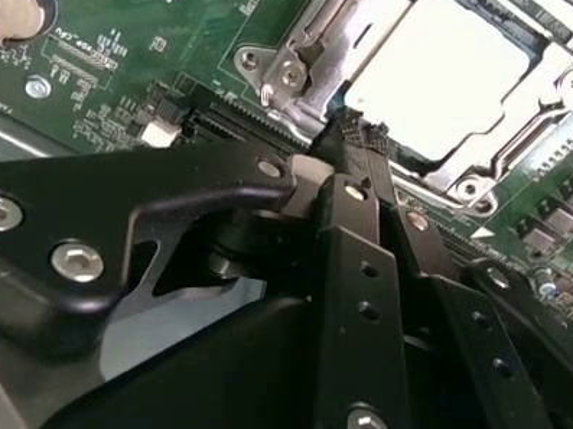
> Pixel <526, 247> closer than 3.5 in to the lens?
No
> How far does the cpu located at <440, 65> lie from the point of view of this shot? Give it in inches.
Approximately 6.2 in
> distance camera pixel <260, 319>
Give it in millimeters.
Approximately 82 mm
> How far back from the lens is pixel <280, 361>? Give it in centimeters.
Approximately 7.6 cm
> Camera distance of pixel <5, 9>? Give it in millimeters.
Approximately 163 mm
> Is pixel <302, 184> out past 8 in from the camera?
No
